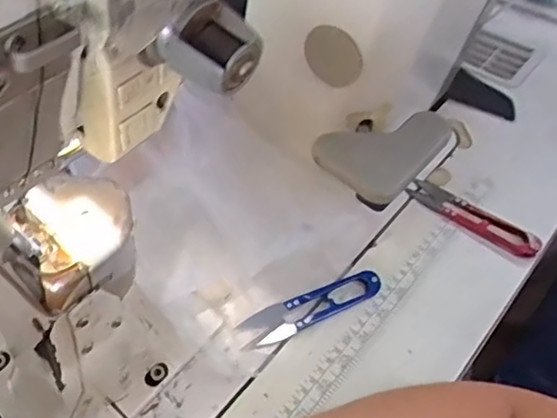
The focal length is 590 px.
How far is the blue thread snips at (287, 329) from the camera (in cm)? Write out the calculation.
Edges: (243, 347), (380, 280)
True size: about 11.9 cm
Size in the image = sqrt((380 - 243)^2 + (347 - 280)^2) = 153 px
Distance from the camera = focal length * true size / size in the image = 590 * 11.9 / 153 = 45.9 cm
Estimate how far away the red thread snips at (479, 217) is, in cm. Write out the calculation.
Edges: (408, 188), (536, 254)
True size: about 12.6 cm
Size in the image = sqrt((536 - 408)^2 + (254 - 188)^2) = 144 px
Distance from the camera = focal length * true size / size in the image = 590 * 12.6 / 144 = 51.6 cm
